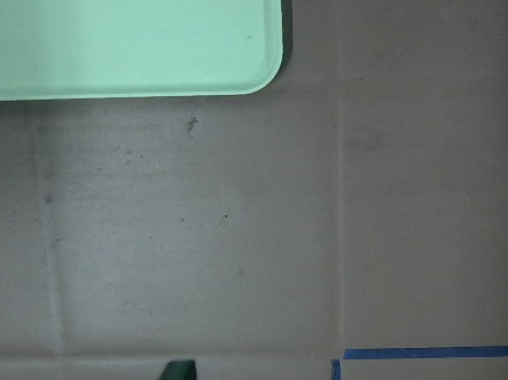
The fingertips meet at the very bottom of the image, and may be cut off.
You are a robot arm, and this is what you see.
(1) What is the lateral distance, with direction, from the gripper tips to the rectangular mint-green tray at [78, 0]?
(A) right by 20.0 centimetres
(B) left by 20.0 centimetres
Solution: B
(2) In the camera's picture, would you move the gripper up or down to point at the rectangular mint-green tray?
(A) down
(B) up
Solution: B
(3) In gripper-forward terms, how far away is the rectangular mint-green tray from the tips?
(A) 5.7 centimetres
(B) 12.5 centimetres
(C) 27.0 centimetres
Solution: C
